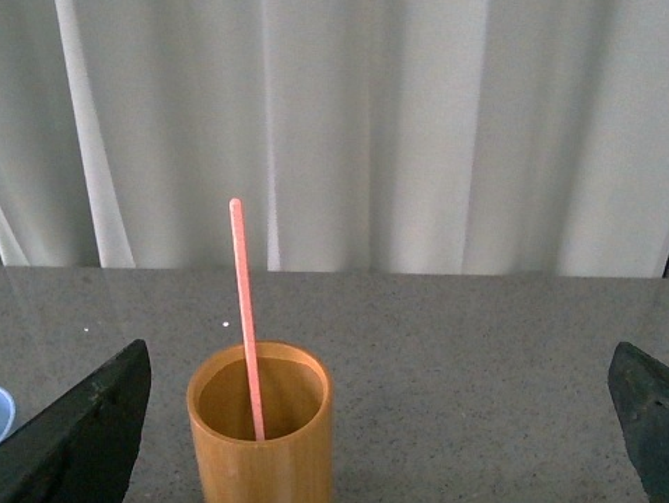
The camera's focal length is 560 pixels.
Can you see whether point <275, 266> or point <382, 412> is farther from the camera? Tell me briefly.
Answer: That would be point <275, 266>.
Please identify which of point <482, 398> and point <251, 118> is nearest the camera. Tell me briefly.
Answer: The closer one is point <482, 398>.
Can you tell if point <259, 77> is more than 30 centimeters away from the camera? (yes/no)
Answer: Yes
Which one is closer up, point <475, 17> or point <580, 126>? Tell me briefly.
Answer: I'd say point <475, 17>.
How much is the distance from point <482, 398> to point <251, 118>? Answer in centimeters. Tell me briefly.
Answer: roughly 35.7 centimeters
